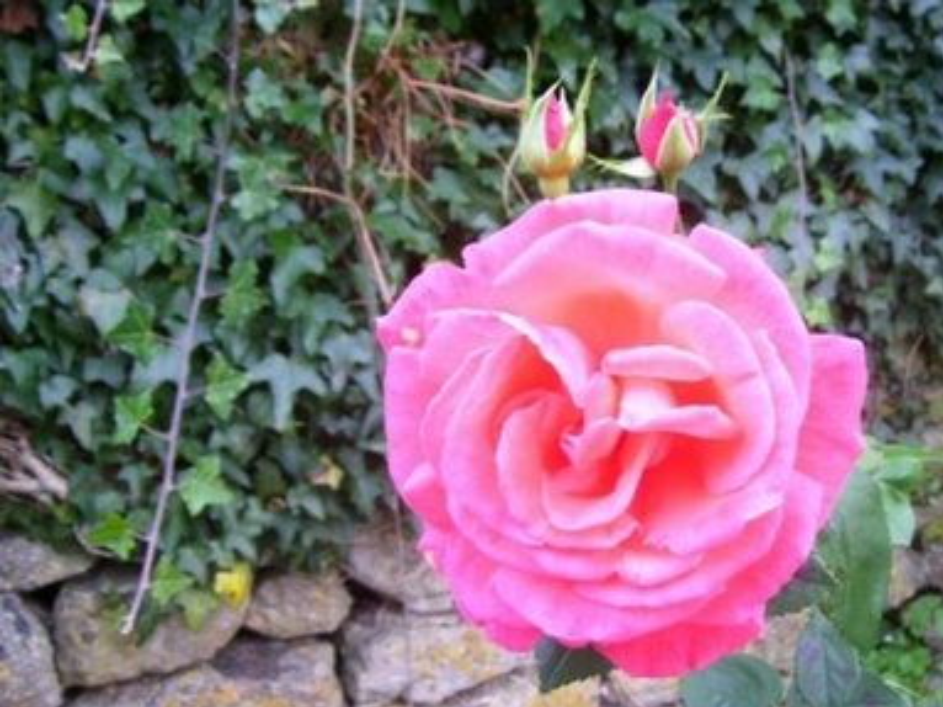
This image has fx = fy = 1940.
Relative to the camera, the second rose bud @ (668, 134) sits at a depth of 22 inches.
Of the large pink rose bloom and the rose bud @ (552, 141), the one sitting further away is the rose bud.
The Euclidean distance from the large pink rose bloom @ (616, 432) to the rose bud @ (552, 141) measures 5 inches.
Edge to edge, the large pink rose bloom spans 4 inches.
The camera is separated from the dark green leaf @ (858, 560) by 22 inches.
